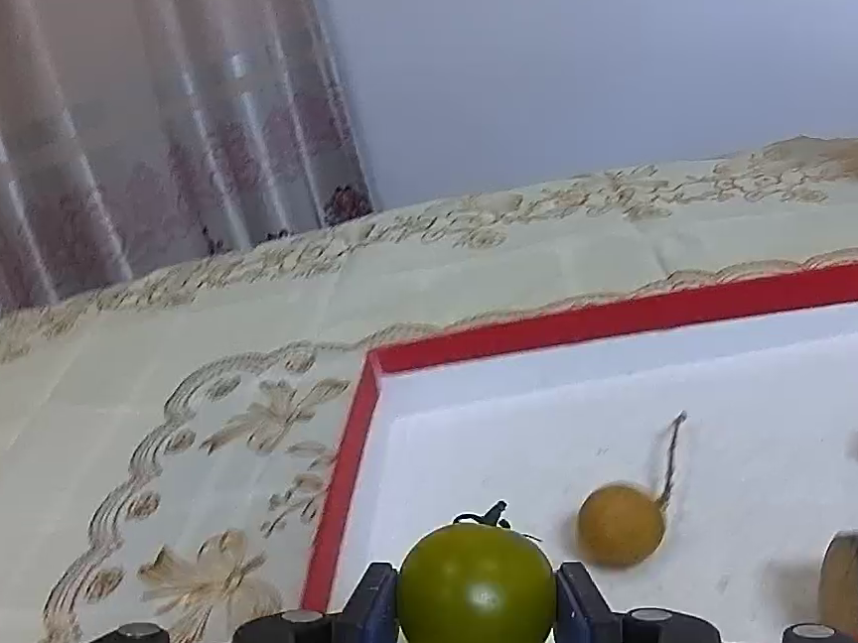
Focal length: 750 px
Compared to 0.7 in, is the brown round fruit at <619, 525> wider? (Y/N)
Y
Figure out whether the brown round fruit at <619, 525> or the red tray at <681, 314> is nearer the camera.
Looks like the brown round fruit.
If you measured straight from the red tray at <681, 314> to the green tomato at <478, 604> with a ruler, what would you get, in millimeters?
221 mm or so.
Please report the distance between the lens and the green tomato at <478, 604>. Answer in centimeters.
Roughly 12.8 cm.
